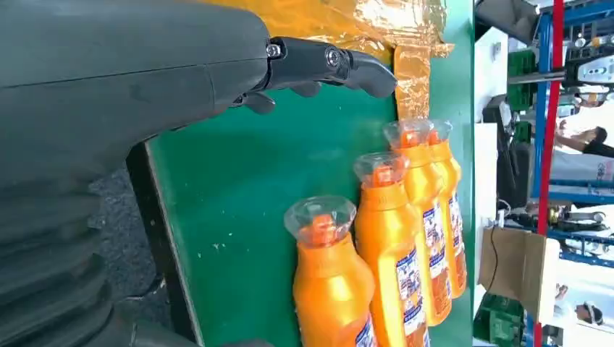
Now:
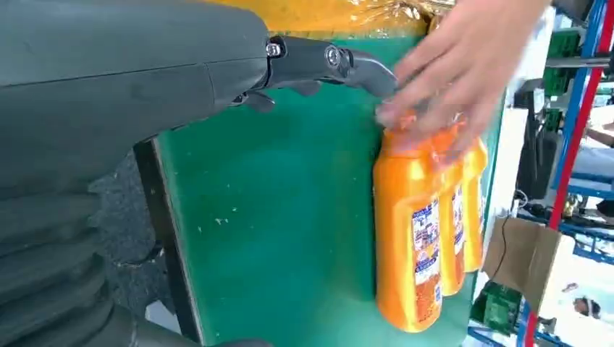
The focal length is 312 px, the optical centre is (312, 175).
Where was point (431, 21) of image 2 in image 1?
[394, 51]
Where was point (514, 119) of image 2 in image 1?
[485, 133]
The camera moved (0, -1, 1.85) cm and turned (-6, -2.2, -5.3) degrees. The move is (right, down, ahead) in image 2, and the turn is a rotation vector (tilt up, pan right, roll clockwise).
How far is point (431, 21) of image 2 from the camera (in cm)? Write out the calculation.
Same point in image 1: (394, 51)
Lens distortion: small
With the camera's turn undone = (394, 51) rotated by (6, 2.2, 5.3) degrees = (425, 19)
Shift in x = 425 - 431 = -6 px, too small to triangulate
Depth ≈ 36.6 cm
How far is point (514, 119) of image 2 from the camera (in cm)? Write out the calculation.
Same point in image 1: (485, 133)
Lens distortion: small
With the camera's turn undone = (485, 133) rotated by (6, 2.2, 5.3) degrees = (509, 115)
Shift in x = 509 - 514 = -5 px, too small to triangulate
Depth ≈ 69.8 cm
